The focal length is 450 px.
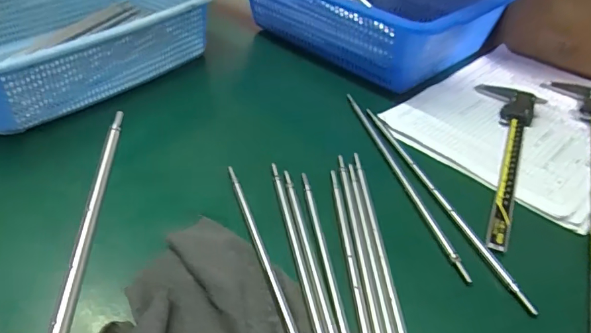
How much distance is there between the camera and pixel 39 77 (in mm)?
435

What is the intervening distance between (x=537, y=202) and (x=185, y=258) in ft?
1.040

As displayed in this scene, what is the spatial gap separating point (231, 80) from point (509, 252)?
43.4 cm

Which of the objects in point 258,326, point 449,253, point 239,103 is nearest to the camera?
point 258,326

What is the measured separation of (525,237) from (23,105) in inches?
19.10

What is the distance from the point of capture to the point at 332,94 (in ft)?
1.912

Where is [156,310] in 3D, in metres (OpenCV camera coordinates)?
(-0.094, 0.097, 0.305)

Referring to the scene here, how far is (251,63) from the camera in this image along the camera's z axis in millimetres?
660

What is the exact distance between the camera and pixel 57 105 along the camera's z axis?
0.472 m

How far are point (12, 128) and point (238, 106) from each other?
0.286m

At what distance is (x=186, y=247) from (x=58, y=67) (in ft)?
0.768

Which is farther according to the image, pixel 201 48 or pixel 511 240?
pixel 201 48

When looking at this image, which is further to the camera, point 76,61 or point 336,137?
point 336,137

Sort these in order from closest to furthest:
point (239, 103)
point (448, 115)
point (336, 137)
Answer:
point (448, 115)
point (336, 137)
point (239, 103)

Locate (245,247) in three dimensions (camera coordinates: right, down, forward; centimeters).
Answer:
(-4.0, 6.5, 36.4)

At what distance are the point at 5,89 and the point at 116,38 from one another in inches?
4.64

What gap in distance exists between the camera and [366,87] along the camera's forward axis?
0.554 metres

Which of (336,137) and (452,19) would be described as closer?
(452,19)

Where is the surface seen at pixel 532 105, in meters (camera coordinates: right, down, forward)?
(0.276, -0.071, 0.526)

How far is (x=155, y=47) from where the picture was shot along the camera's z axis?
0.527 metres

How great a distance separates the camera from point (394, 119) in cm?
51.9

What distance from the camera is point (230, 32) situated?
2.226 ft

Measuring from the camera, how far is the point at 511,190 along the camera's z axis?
0.427 metres
